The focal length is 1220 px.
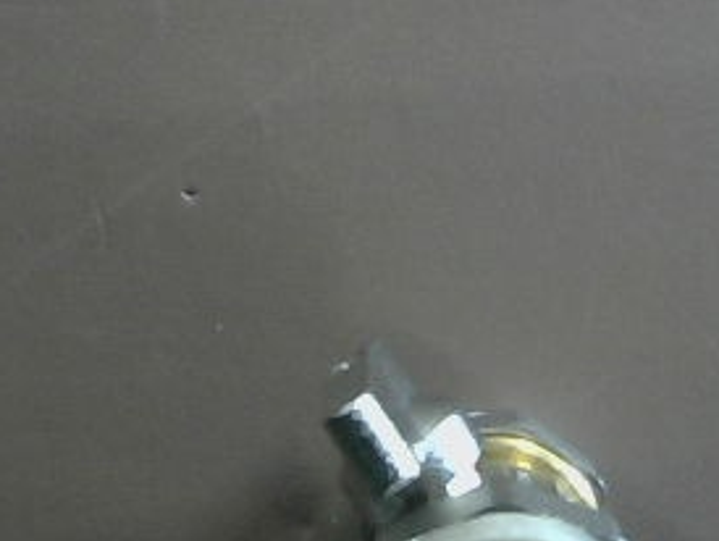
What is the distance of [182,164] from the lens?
0.233m

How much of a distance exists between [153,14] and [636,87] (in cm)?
9.2

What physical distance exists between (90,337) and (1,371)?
17 millimetres

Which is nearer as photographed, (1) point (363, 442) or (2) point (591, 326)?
(1) point (363, 442)

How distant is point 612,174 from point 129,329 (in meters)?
0.095

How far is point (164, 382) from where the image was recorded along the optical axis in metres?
0.236

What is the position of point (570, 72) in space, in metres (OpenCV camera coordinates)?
(0.040, -0.038, 0.227)

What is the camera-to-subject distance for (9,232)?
23.6 cm

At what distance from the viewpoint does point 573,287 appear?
0.755 ft

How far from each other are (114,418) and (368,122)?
73 mm

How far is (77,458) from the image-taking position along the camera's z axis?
0.238 metres

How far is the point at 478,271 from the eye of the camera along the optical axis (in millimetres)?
231

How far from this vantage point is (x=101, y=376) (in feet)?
0.777

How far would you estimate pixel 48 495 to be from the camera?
0.239 metres

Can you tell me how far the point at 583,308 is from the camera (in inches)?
9.06

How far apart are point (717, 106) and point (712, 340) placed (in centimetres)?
4.5

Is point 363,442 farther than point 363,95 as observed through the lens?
No

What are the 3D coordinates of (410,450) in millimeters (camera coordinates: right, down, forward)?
(7, 25, 170)

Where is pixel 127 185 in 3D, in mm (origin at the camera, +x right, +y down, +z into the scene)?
(-43, -16, 234)

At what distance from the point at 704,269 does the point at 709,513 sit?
0.153 ft
